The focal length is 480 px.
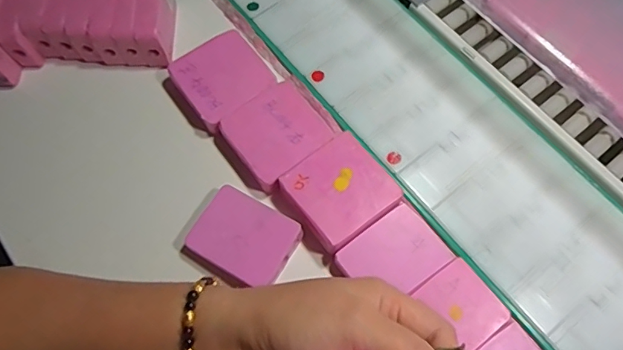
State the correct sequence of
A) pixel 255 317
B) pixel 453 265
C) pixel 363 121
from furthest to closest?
1. pixel 363 121
2. pixel 453 265
3. pixel 255 317

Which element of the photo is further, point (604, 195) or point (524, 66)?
point (524, 66)

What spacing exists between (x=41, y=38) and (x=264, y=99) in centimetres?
19.1

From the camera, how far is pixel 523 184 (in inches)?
14.28

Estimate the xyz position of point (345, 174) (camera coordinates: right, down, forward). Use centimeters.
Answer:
(2.5, -0.1, 35.0)

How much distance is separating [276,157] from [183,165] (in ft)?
0.463

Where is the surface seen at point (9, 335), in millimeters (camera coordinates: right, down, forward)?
(-169, 89, 265)

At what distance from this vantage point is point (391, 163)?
372mm

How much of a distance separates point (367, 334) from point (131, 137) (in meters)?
0.304

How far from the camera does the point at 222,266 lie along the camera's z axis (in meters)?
0.337

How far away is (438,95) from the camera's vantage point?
396 millimetres

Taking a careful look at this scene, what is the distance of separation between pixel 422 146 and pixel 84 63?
0.297 m

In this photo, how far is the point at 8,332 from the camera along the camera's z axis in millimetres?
265

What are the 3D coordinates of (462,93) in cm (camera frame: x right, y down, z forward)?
(12.6, -6.8, 39.6)

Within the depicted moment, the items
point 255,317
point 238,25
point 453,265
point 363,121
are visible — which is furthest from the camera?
point 238,25

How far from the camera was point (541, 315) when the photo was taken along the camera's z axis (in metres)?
0.330

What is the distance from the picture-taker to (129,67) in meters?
0.412

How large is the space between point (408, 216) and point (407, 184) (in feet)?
0.103

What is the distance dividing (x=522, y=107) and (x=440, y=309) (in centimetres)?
18.7

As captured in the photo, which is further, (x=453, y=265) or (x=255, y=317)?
(x=453, y=265)

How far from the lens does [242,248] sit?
0.337m

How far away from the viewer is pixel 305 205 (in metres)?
0.338
